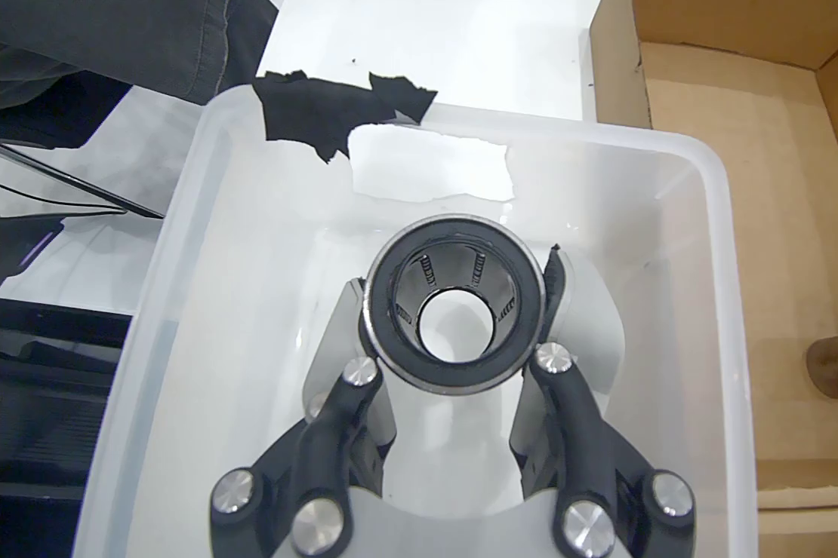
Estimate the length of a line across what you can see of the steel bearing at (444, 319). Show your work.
Physical size ≈ 5.2 cm
Opposite edges: (405, 381), (503, 228)
Size in the image = sqrt((503 - 405)^2 + (381 - 228)^2) = 182 px
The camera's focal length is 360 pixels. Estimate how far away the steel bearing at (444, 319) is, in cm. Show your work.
Depth = focal length * physical size / size in the image = 360 * 5.2 / 182 = 10.3 cm
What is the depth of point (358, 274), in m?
0.217
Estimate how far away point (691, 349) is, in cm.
13.1
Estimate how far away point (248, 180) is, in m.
0.158
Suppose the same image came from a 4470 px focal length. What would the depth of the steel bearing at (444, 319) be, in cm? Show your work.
Depth = focal length * physical size / size in the image = 4470 * 5.2 / 182 = 127.7 cm
